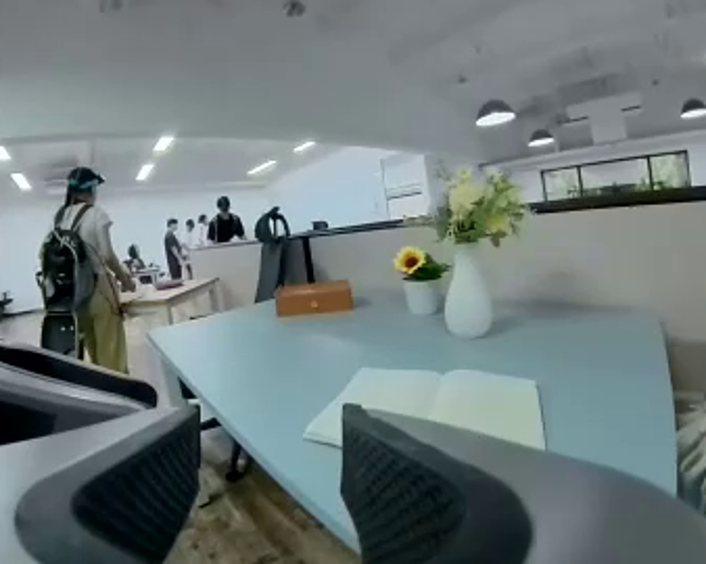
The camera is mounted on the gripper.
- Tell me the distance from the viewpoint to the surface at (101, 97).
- Close to 1.741 metres.
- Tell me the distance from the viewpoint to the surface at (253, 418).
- Close to 0.438 metres.
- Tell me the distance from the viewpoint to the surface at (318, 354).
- Close to 0.667 metres.
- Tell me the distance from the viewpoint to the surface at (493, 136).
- Close to 5.225 metres.
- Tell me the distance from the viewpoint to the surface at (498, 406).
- Close to 0.415 metres.
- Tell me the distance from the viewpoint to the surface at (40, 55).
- Close to 1.317 metres.
